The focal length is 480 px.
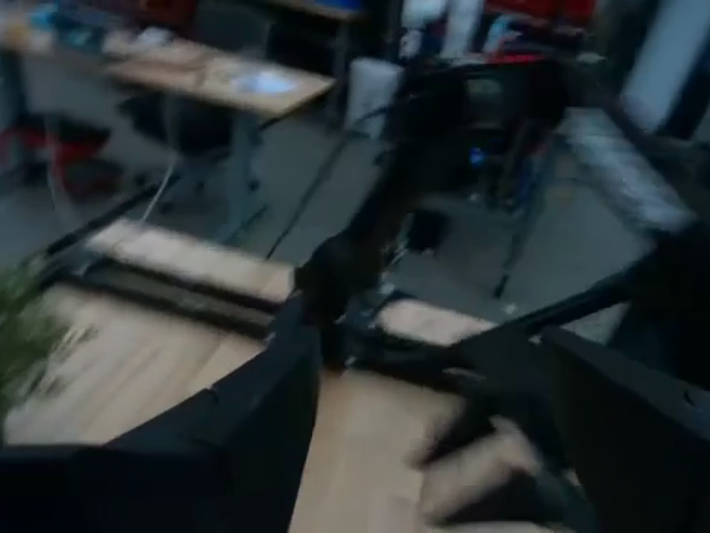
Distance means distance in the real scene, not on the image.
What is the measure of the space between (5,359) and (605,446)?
0.411 metres

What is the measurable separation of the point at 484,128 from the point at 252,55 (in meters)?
2.583

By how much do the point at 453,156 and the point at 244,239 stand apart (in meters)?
2.213

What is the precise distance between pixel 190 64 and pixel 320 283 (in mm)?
2172

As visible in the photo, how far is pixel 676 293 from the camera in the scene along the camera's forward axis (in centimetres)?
27.3

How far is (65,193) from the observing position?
2.730m

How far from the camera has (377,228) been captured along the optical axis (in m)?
0.512

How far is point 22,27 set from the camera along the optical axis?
220.0cm

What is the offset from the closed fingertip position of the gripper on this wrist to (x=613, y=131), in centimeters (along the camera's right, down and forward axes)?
(15.9, -11.3, 20.6)

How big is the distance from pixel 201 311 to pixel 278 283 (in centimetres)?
14.3

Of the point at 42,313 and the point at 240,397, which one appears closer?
the point at 240,397

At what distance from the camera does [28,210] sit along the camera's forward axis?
253.4 centimetres

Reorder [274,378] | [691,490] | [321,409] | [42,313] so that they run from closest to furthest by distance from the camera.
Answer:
[691,490] → [274,378] → [42,313] → [321,409]

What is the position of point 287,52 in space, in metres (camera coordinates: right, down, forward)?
(-0.557, -1.792, 4.066)

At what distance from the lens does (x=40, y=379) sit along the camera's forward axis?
0.392 meters

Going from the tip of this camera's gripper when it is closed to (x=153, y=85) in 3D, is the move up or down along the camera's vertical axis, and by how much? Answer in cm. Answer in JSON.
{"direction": "up", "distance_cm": 77.3}

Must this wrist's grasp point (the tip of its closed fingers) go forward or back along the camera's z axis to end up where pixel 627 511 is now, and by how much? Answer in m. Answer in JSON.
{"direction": "back", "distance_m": 0.036}

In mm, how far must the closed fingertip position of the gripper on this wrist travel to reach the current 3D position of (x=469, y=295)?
2362

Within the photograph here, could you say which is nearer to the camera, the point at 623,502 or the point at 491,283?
the point at 623,502

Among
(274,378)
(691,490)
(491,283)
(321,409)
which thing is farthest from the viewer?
(491,283)

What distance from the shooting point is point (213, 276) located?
77.2cm

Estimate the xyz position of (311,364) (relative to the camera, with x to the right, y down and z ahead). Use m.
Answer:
(-0.008, 0.019, 0.095)

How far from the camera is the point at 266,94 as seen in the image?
221.4cm

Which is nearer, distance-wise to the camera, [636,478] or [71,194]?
[636,478]

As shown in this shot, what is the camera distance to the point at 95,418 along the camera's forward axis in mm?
521

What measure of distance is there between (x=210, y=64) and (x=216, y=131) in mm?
339

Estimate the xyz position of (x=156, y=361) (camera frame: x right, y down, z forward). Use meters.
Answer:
(-0.244, 0.118, 0.605)
